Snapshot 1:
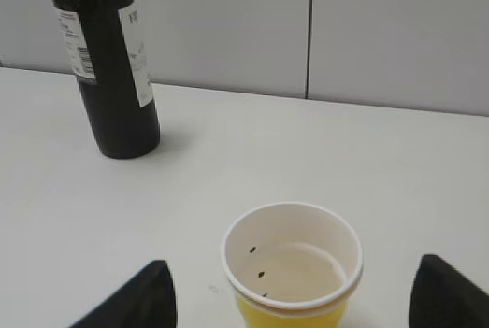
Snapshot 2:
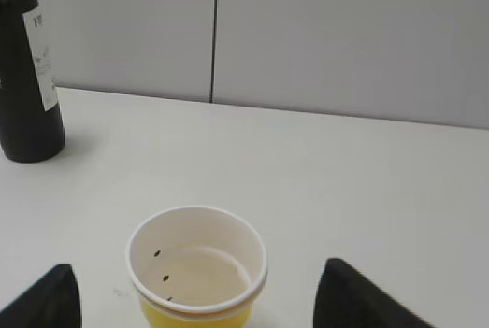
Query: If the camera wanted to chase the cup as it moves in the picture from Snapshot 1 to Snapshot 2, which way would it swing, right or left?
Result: Left.
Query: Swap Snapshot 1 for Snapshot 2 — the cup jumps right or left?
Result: Left.
